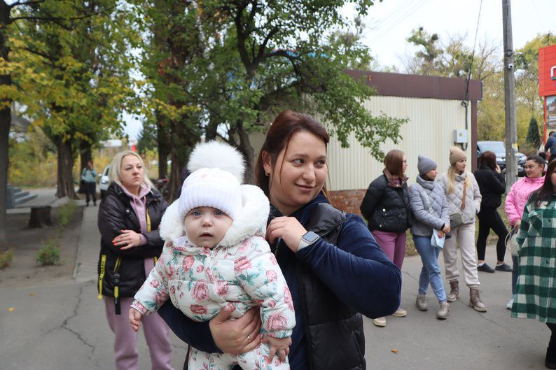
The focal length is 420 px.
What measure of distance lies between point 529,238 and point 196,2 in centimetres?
1023

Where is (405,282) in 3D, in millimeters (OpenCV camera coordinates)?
(2052, 1571, 6859)

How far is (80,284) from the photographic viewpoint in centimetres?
706

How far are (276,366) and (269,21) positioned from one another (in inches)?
418

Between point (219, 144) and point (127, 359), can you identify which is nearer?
point (219, 144)

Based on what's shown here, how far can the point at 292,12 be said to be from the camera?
10570 mm

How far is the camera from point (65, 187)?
80.6ft

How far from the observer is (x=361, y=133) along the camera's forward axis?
11.7 meters

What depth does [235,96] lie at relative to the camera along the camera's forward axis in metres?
9.98

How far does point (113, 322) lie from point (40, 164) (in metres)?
44.0

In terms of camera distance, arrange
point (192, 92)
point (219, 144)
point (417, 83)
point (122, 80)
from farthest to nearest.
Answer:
1. point (417, 83)
2. point (192, 92)
3. point (122, 80)
4. point (219, 144)

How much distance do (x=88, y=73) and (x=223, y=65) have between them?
3.70 m

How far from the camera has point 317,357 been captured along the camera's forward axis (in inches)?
56.8

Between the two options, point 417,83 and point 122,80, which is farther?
point 417,83

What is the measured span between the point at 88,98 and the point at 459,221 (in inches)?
306

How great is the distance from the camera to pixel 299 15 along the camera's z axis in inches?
423

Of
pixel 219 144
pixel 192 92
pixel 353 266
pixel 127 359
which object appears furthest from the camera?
pixel 192 92

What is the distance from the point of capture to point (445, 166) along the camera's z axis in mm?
15398

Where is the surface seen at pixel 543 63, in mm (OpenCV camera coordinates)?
(17266, -7871, 27609)

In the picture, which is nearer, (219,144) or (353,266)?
(353,266)

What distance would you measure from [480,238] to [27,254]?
9246 millimetres

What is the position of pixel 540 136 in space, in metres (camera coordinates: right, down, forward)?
(24.36, -4.54, 39.38)

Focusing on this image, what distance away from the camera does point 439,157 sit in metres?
15.2
